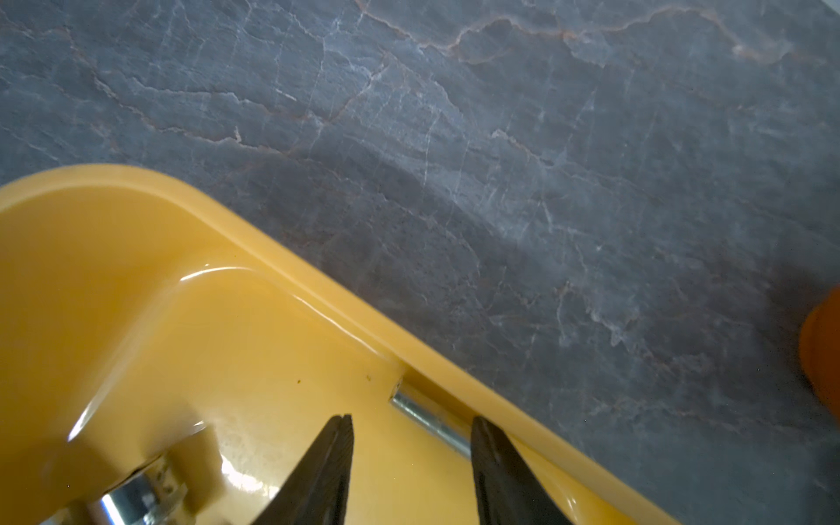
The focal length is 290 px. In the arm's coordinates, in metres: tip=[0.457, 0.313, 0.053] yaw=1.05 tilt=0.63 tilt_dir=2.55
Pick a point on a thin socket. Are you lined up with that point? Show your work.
Thin socket: pixel (427, 420)
Where the gripper would land if it went straight down: (409, 401)
Error right in the picture: about 0.008 m
Error up in the picture: about -0.008 m
Picture right, in the arm's axes = (cos(yaw), sin(yaw)) = (cos(1.05), sin(1.05)) = (0.498, 0.867)
Picture up, in the arm's axes = (-sin(yaw), cos(yaw)) = (-0.867, 0.498)
Move = error right * picture right + error up * picture up = 0.008 * (0.498, 0.867) + (-0.008) * (-0.867, 0.498) = (0.011, 0.003) m
Goal = tip + move = (0.457, 0.313) + (0.011, 0.003) = (0.468, 0.316) m
Length of the move = sqrt(0.011^2 + 0.003^2) = 0.011 m
Lined up (within 0.02 m)? 0.011 < 0.02, so yes
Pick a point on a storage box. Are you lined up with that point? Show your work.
Storage box: pixel (136, 318)
Where the gripper would land if it went straight down: (409, 401)
Error right in the picture: about -0.117 m
Error up in the picture: about 0.032 m
Picture right, in the arm's axes = (cos(yaw), sin(yaw)) = (cos(1.05), sin(1.05)) = (0.498, 0.867)
Picture up, in the arm's axes = (-sin(yaw), cos(yaw)) = (-0.867, 0.498)
Move = error right * picture right + error up * picture up = -0.117 * (0.498, 0.867) + 0.032 * (-0.867, 0.498) = (-0.086, -0.086) m
Goal = tip + move = (0.457, 0.313) + (-0.086, -0.086) = (0.371, 0.227) m
Length of the move = sqrt((-0.086)^2 + (-0.086)^2) = 0.122 m
Lined up (within 0.02 m)? 0.122 >= 0.02, so no
